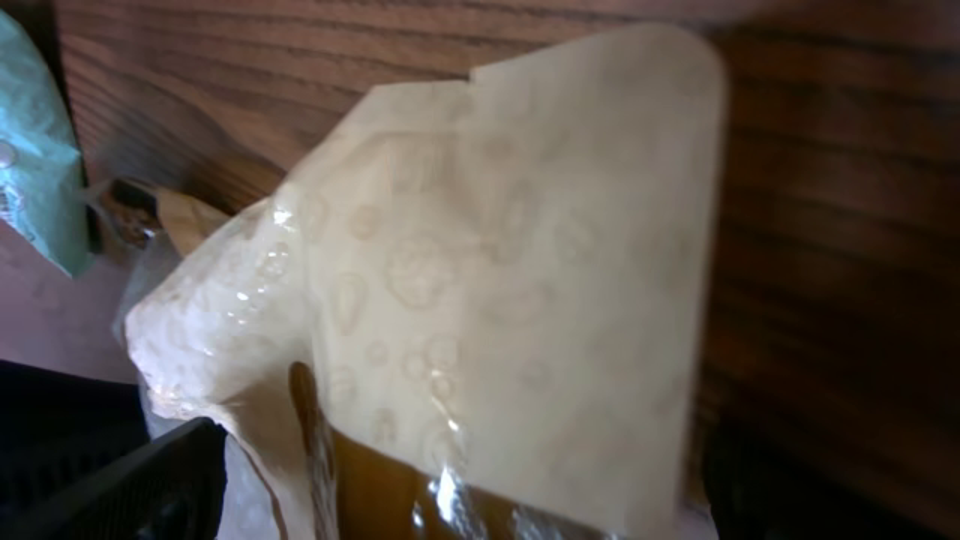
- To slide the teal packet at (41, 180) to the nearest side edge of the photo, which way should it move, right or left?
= left
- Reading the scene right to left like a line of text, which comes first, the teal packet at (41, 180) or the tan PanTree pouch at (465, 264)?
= the tan PanTree pouch
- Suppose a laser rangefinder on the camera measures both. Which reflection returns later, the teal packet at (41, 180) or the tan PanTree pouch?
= the teal packet
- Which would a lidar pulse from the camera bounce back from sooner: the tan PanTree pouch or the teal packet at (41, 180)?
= the tan PanTree pouch
